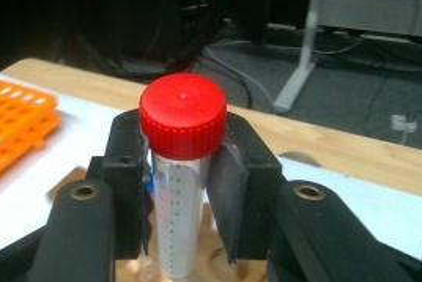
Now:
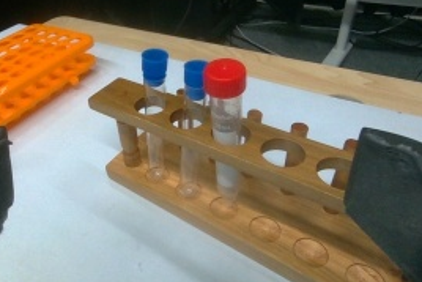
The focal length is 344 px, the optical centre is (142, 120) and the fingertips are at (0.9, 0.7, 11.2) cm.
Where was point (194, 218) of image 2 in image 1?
out of view
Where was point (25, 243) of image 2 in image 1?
out of view
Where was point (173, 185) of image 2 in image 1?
[133, 270]
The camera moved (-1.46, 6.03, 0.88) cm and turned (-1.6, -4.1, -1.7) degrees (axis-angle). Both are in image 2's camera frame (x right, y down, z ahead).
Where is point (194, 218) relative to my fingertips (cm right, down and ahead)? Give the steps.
Same point in image 1: out of view, so can't triangulate
Depth ≈ 24.5 cm
Right of the camera = (x - centre x) · depth / focal length = (194 - 142) · 24.5 / 344 = 3.7 cm
Down from the camera = (y - centre y) · depth / focal length = (218 - 120) · 24.5 / 344 = 7.0 cm
Offset = (right, down, depth) - fingertips = (3.7, 7.0, 24.5) - (0.9, 0.7, 11.2) = (2.8, 6.3, 13.3) cm
Between the fingers? no
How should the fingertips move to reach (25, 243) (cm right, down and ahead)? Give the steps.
Same point in image 1: out of view, so can't triangulate
Depth ≈ 25.9 cm
Right of the camera = (x - centre x) · depth / focal length = (25 - 142) · 25.9 / 344 = -8.8 cm
Down from the camera = (y - centre y) · depth / focal length = (243 - 120) · 25.9 / 344 = 9.3 cm
Offset = (right, down, depth) - fingertips = (-8.8, 9.3, 25.9) - (0.9, 0.7, 11.2) = (-9.7, 8.6, 14.7) cm
Between the fingers? no
